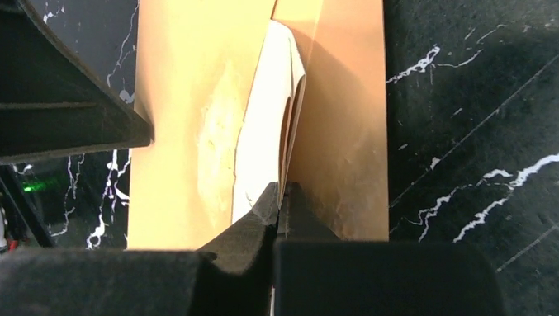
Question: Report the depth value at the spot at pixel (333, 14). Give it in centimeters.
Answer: 13.4

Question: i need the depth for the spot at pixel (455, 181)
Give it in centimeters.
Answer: 12.2

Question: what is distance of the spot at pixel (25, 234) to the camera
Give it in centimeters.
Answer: 36.6

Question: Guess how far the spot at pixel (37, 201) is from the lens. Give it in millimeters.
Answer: 345

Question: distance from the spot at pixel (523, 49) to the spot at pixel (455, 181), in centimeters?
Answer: 4.7

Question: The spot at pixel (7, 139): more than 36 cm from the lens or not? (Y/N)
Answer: N

